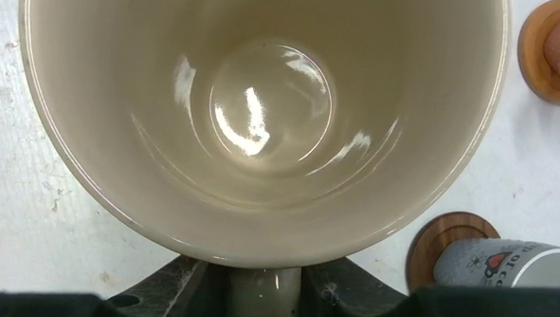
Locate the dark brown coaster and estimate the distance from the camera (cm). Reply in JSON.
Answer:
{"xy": [443, 238], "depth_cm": 32.2}

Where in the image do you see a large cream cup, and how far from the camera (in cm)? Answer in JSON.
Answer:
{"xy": [261, 102], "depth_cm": 16.8}

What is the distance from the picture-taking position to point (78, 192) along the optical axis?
26.3 centimetres

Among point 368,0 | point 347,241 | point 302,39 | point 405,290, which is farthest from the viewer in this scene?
point 405,290

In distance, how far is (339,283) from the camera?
84mm

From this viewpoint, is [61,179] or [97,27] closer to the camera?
[97,27]

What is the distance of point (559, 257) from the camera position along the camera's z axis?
24.1 cm

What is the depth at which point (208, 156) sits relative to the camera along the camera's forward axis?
15.2 centimetres

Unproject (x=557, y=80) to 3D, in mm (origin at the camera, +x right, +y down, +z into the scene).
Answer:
(233, -65, 350)

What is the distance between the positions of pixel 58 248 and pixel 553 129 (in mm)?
400

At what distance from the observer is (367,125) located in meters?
0.14

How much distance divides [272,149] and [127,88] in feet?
0.23

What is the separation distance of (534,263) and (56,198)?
29.6 centimetres

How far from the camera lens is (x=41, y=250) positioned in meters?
0.26

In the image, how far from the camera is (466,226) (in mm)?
326

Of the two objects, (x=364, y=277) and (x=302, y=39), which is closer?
(x=364, y=277)

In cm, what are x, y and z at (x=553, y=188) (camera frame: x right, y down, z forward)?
(23.6, 2.6, 35.5)

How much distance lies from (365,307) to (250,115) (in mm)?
111

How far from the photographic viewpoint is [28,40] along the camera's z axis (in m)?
0.08
